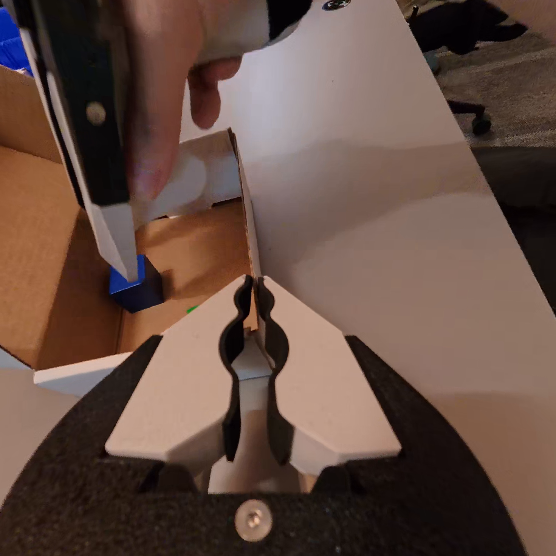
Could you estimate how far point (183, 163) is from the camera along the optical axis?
15.5 centimetres

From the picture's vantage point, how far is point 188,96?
37.6 cm

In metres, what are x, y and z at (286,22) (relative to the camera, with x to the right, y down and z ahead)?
(0.002, -0.101, 0.135)

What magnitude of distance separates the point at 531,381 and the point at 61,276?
0.24 m

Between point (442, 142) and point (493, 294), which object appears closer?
point (493, 294)

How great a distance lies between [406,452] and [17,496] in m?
0.08

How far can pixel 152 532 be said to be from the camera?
0.04m

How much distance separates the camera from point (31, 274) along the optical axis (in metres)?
0.15

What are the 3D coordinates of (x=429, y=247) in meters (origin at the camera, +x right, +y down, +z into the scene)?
(0.092, -0.016, 0.198)

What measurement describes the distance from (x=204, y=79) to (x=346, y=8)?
381 mm

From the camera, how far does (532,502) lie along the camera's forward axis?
0.389ft

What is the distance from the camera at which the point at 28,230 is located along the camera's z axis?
0.539 ft

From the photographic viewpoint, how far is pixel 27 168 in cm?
18.7

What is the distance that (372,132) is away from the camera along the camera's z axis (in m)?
0.27

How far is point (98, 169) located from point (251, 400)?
5.00 inches

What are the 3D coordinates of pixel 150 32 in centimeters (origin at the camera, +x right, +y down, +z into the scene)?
(-3.9, -7.3, 9.9)

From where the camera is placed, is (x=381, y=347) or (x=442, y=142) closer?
(x=381, y=347)

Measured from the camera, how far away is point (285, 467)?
0.450 ft

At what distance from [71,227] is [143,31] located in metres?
0.13

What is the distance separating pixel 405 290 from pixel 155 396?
15.5 cm
